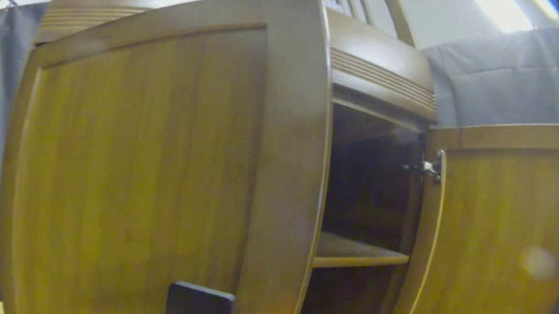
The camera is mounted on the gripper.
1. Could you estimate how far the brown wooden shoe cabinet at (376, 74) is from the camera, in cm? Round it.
41 centimetres
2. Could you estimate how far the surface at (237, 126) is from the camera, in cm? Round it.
16 centimetres
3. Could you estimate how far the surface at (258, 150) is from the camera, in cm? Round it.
16 centimetres
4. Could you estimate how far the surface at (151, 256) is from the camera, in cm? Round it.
16 centimetres
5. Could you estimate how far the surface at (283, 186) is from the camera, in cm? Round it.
15 centimetres
